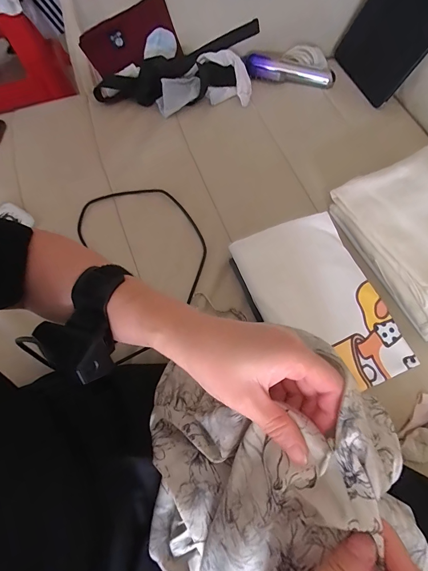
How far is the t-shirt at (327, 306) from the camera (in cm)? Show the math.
Edges: (268, 228), (368, 388)
True size: about 25.8 cm
Size in the image = sqrt((368 - 268)^2 + (388 - 228)^2) = 189 px
Focal length: about 320 px
Depth = focal length * true size / size in the image = 320 * 25.8 / 189 = 43.7 cm
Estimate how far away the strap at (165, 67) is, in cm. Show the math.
Edges: (93, 92), (259, 32)
True size: about 35.5 cm
Size in the image = sqrt((259 - 93)^2 + (92 - 32)^2) = 177 px
Depth = focal length * true size / size in the image = 320 * 35.5 / 177 = 64.2 cm
